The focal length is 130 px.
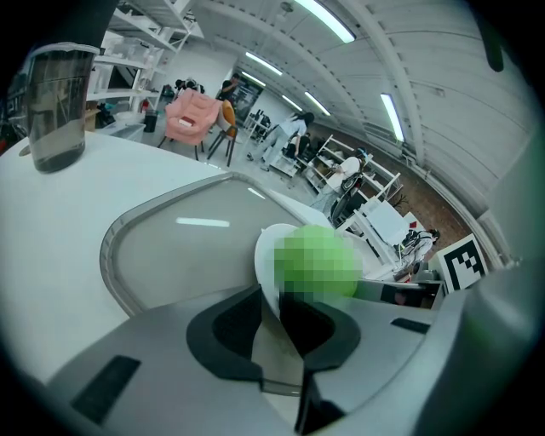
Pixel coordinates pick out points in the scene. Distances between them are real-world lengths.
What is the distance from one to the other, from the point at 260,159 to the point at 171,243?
3.470 m

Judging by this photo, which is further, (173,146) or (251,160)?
(251,160)

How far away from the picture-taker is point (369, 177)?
2.706 meters

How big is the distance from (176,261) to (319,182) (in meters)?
4.599

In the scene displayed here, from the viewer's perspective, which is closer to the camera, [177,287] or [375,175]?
[177,287]

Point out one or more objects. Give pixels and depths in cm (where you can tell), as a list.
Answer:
- dish (266, 255)
- tray (170, 230): 10.1 cm
- cup (54, 107)
- cabbage (318, 259)

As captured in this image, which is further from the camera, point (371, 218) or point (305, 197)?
point (305, 197)

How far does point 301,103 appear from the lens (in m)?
4.381

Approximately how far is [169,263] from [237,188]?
15.9 centimetres

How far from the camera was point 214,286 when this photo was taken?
0.307ft

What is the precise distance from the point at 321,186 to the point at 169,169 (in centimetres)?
446.0

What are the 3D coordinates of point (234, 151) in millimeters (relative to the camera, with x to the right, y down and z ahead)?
(-823, -1498, 2606)

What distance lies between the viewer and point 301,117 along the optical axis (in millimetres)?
2153

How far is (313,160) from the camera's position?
14.356ft

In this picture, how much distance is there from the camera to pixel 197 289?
3.33 inches

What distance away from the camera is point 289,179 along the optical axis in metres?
3.497

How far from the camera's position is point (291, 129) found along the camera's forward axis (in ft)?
7.414

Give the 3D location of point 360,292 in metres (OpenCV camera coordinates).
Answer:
(0.112, 0.093, 0.130)
